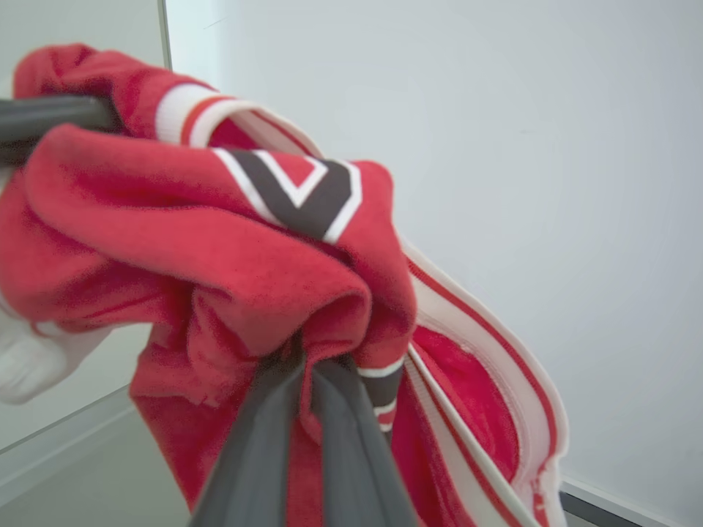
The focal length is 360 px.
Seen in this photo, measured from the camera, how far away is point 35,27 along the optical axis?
0.490m

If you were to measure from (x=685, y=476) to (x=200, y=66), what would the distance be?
1.181 meters

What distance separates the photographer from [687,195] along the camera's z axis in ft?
1.489

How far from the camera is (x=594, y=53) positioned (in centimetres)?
46.8

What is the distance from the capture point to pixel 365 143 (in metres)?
0.678

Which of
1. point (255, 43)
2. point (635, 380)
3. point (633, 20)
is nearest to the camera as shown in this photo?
point (633, 20)

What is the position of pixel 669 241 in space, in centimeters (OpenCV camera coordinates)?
(39.4, -2.6, 47.5)

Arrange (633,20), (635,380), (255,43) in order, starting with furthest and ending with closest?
(255,43) > (635,380) > (633,20)

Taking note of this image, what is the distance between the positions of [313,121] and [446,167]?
0.948 ft

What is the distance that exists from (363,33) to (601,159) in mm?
411

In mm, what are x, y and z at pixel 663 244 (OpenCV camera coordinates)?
(390, -24, 479)

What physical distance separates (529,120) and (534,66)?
6.5 cm

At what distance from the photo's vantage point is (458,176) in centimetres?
60.1

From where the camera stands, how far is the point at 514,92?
528 mm

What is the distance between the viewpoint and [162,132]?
8.6 centimetres

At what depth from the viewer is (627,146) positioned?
1.561 feet

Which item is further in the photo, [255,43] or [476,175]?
[255,43]

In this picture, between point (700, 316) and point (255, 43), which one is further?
point (255, 43)

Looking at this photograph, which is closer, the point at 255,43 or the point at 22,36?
the point at 22,36

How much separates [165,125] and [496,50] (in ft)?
1.846

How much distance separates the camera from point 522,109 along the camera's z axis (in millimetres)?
528

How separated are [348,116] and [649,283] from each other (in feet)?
1.741

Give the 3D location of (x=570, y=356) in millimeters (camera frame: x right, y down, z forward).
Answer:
(338, 144, 576)
